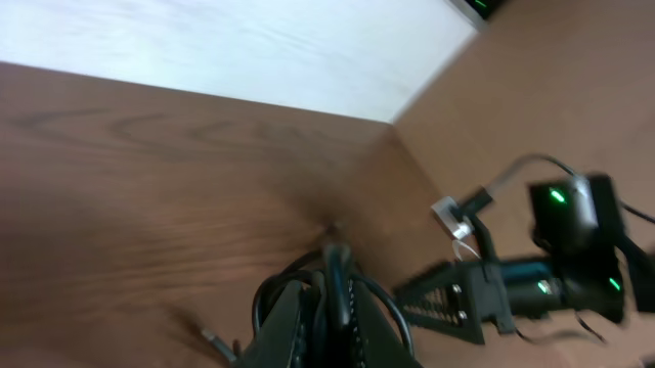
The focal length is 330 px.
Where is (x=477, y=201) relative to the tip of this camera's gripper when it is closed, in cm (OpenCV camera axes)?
(14.8, -1.6, 23.6)

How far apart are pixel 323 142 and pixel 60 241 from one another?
52.2 centimetres

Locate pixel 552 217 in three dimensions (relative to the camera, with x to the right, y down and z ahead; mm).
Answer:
(199, 30, 295)

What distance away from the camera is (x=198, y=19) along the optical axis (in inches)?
19.19

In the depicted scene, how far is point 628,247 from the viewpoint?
0.866ft

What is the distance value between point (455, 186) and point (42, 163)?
34.50 inches

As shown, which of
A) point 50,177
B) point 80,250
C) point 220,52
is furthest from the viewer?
point 220,52

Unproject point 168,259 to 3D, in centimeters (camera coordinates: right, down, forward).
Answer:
(-18.4, 8.6, 37.7)

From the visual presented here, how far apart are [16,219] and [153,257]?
12.5cm

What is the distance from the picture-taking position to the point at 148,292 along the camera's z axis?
343mm

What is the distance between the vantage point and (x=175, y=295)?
0.356 metres

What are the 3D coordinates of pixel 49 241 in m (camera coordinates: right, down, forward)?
(-0.271, 0.056, 0.318)

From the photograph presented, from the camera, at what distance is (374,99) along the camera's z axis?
36.61 inches

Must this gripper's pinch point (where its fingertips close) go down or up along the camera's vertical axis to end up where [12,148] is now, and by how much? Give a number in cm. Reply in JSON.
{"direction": "up", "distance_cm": 7.1}

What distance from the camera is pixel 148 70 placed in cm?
51.2

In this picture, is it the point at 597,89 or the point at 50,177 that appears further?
the point at 597,89

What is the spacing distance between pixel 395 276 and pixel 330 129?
1.276 feet

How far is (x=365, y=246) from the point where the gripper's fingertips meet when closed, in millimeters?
521

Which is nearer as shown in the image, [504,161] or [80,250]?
[80,250]

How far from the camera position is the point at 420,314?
0.280 meters

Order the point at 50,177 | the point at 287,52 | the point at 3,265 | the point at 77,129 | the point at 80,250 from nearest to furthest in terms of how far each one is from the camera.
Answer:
the point at 3,265 < the point at 80,250 < the point at 50,177 < the point at 77,129 < the point at 287,52

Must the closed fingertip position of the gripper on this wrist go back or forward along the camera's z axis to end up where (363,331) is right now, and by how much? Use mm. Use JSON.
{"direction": "back", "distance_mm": 29}

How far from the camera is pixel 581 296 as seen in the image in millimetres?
284

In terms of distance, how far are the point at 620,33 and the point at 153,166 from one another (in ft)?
3.024

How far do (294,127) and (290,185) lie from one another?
183 mm

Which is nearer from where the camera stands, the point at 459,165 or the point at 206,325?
the point at 206,325

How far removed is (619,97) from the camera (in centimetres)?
69.3
